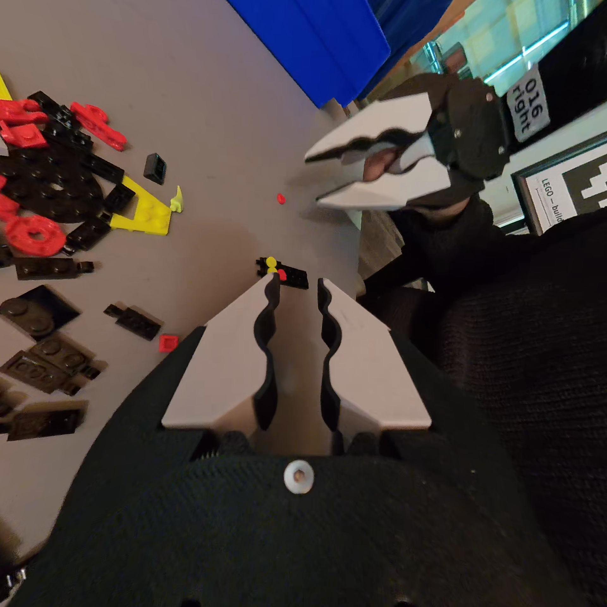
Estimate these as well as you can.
camera to the spot at pixel (35,162) distance pls
(in cm) Roughly is fine. Spell it out. -> ten centimetres
Work out whether the spot at pixel (72,296) or the spot at pixel (421,37) is the more distant one. -> the spot at pixel (421,37)
the camera and the spot at pixel (604,528) more than 27 centimetres apart? Reply YES or NO. -> NO
The spot at pixel (367,511) or the spot at pixel (336,157), which one's closer? -> the spot at pixel (367,511)
How much distance lies between the spot at pixel (336,157) and the spot at pixel (604,528), point to point in cm? Roughly is fine. Spell it out. -> twenty-six centimetres
What's the distance from my viewpoint to the spot at pixel (16,228) in cm? Roughly is fine. Spell it out. -> ten centimetres
how far apart the spot at pixel (35,162) and the spot at pixel (367,511)
(in cm) Roughly is fine. Spell it out. -> seventeen centimetres
